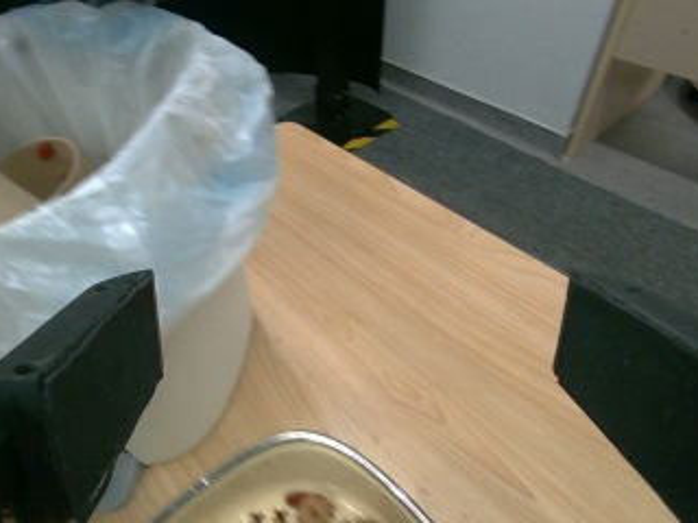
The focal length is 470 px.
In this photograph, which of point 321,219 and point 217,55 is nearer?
point 217,55

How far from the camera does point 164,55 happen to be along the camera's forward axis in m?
0.268

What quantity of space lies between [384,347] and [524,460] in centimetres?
13.0

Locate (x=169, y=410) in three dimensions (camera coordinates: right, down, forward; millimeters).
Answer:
(-114, 94, 291)

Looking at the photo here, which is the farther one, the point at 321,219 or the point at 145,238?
the point at 321,219

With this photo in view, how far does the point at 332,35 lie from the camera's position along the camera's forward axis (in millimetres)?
1504

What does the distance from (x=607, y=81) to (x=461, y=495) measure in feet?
4.742

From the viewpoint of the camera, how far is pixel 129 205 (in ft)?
0.569

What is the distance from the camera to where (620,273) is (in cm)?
123.5

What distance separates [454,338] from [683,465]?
0.337 metres

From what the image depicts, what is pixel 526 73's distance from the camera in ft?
4.916

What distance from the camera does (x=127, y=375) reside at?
0.257 feet

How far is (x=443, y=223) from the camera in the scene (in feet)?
1.629

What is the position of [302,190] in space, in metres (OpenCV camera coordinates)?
(-0.054, -0.081, 0.540)

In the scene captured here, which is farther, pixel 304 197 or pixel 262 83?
pixel 304 197

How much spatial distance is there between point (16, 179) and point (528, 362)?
405 millimetres

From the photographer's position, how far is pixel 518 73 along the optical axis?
1.522 meters

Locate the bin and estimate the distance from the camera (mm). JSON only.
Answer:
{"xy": [53, 164], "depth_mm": 318}
